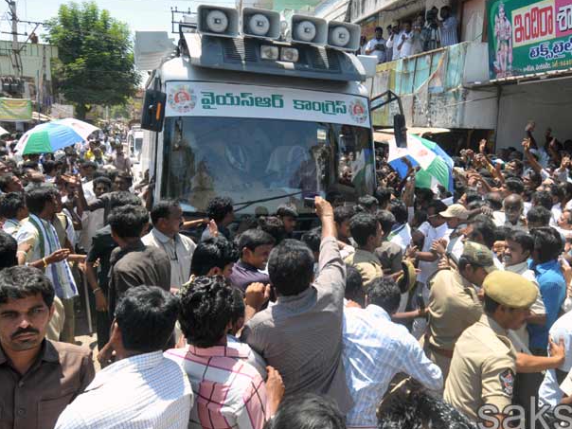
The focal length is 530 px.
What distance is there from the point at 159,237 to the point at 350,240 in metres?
1.60

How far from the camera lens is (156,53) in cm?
658

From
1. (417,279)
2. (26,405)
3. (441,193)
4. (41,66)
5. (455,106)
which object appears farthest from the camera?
(41,66)

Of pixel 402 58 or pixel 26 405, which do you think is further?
pixel 402 58

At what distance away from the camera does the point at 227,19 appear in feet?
17.3

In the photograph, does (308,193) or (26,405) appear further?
(308,193)

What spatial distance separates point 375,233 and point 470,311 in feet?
3.17

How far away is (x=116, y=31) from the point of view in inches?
1233

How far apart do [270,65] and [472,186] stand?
12.7 ft

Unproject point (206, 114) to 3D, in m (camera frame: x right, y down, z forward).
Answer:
(-0.72, -0.93, 5.05)

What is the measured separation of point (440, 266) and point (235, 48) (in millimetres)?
2913

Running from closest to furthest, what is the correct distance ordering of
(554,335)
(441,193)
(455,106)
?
(554,335) → (441,193) → (455,106)

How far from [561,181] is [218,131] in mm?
4708

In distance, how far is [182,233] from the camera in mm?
4751

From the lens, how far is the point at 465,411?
2.32 metres

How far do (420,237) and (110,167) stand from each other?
24.0ft

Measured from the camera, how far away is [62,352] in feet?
6.76

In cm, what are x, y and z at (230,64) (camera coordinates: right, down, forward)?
(-51, -143, 515)

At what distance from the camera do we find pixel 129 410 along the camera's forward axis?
5.57 ft

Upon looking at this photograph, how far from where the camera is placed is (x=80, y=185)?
6.76 meters

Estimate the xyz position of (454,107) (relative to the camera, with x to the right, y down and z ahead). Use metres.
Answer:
(4.06, -2.59, 12.50)

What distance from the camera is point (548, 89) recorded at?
12.0 meters
